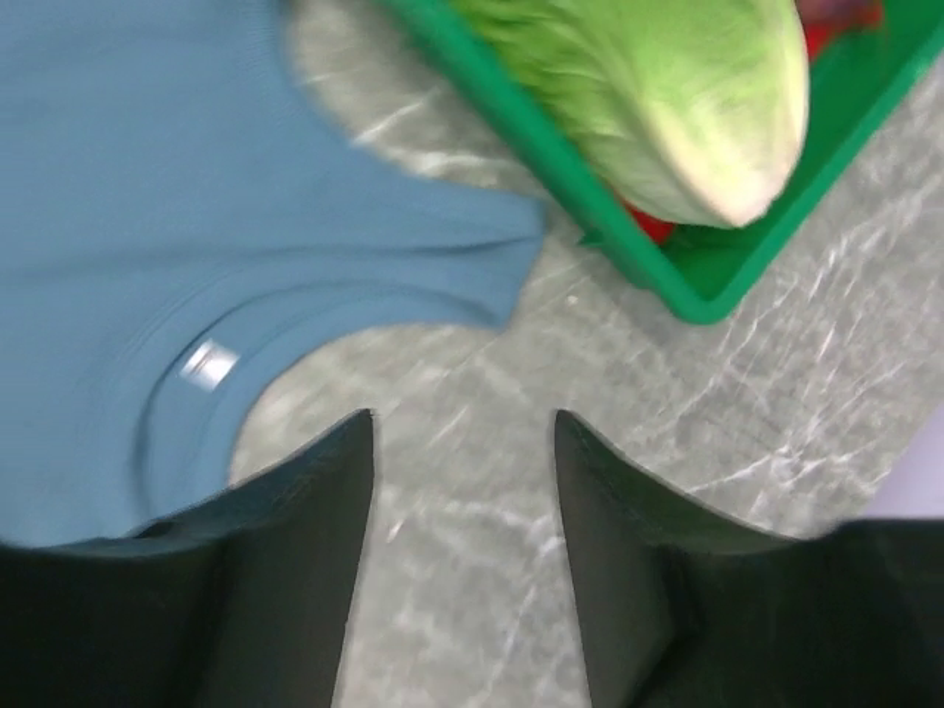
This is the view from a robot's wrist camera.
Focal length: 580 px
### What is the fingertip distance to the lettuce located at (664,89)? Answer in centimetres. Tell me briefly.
My estimate: 14.7 cm.

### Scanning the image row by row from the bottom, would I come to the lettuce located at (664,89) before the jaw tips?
No.

